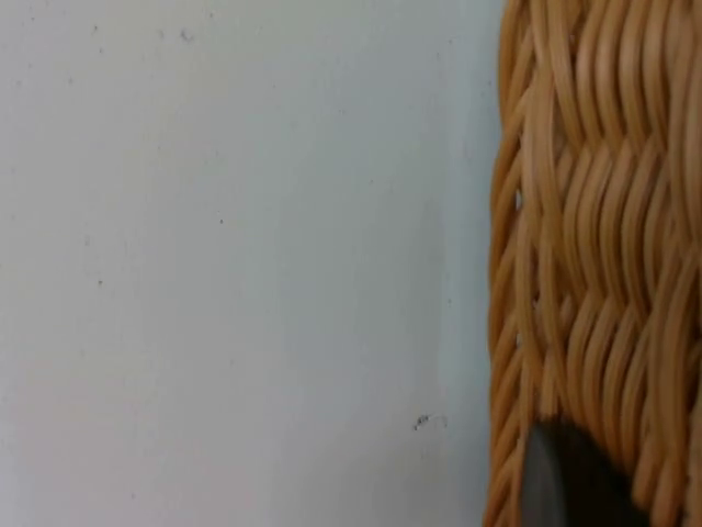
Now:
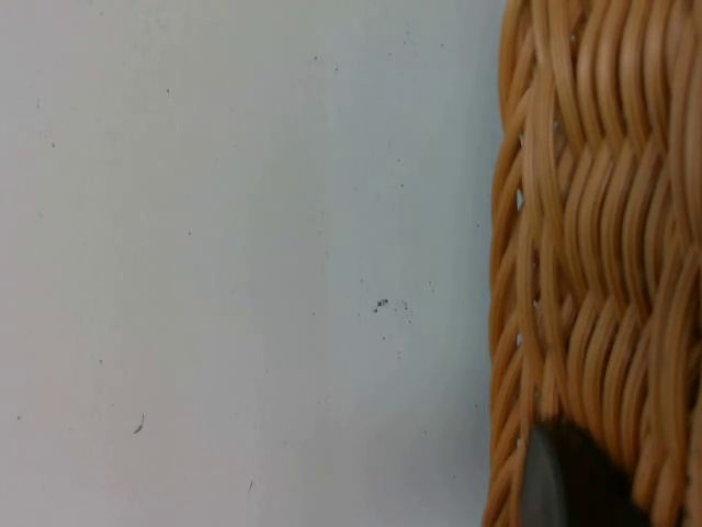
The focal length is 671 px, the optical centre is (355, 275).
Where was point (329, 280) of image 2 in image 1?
[368, 396]
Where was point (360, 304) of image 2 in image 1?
[398, 420]
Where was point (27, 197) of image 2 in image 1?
[62, 330]
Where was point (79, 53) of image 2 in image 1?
[126, 176]
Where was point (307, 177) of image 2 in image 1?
[352, 290]
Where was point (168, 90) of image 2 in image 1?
[216, 210]
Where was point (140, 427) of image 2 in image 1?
out of view
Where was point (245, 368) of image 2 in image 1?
[276, 496]
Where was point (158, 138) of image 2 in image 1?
[202, 260]
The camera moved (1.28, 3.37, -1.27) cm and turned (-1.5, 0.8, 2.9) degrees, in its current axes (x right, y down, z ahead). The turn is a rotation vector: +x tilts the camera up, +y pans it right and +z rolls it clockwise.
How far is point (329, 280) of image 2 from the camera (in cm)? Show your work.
Match in image 1: (368, 396)
Lens distortion: small
Corrected for the turn = (368, 396) rotated by (1.5, -0.8, -2.9) degrees = (364, 377)
Shift in y = 377 - 280 = 97 px
Pixels from centre = 377 - 275 = 102 px
Depth = (focal length · move down - pixels from centre · move ahead) / shift = (671 · 3.37 - 102 · (-1.27)) / 97 = (2261.27 - (-129.54)) / 97 = 2390.81 / 97 = 24.6 cm
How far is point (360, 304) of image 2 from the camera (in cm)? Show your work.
Match in image 1: (398, 420)
Lens distortion: small
Corrected for the turn = (398, 420) rotated by (1.5, -0.8, -2.9) degrees = (395, 399)
Shift in y = 399 - 304 = 95 px
Pixels from centre = 399 - 275 = 124 px
Depth = (focal length · move down - pixels from centre · move ahead) / shift = (671 · 3.37 - 124 · (-1.27)) / 95 = (2261.27 - (-157.48)) / 95 = 2418.75 / 95 = 25.5 cm
